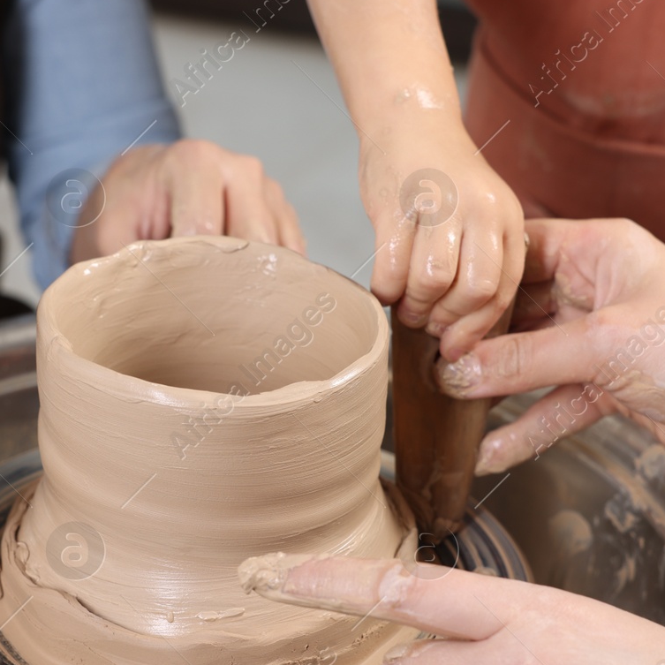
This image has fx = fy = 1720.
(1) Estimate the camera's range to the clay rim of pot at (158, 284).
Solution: 74.7 cm.
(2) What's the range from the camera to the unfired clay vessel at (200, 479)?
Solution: 66.1 cm.
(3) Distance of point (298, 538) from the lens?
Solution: 69.2 cm.
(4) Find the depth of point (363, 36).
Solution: 80.3 cm.
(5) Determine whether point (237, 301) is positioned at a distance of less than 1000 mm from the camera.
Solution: Yes.
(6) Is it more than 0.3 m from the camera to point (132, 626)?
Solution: Yes.
